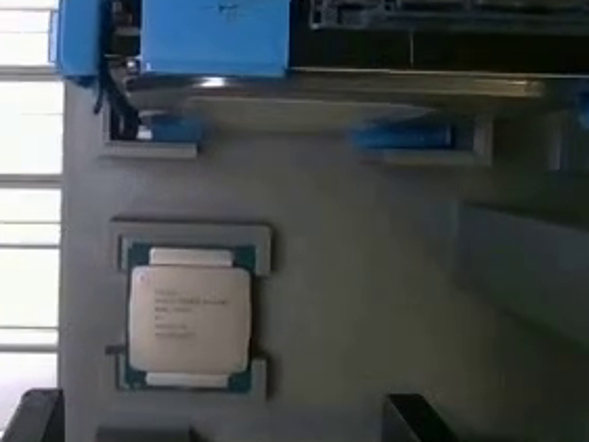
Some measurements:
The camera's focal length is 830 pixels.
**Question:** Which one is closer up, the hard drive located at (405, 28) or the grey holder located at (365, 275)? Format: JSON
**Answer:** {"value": "hard drive"}

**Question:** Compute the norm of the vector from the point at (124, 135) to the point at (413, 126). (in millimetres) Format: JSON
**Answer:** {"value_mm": 96}

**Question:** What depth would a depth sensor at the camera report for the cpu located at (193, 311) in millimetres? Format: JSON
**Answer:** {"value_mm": 287}

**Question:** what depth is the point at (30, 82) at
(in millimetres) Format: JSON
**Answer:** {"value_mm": 292}

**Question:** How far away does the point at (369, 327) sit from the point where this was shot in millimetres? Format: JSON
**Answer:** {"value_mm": 310}

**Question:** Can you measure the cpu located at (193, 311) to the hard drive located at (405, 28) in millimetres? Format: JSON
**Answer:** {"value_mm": 159}

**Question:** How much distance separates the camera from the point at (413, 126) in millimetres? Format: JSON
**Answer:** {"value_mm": 283}

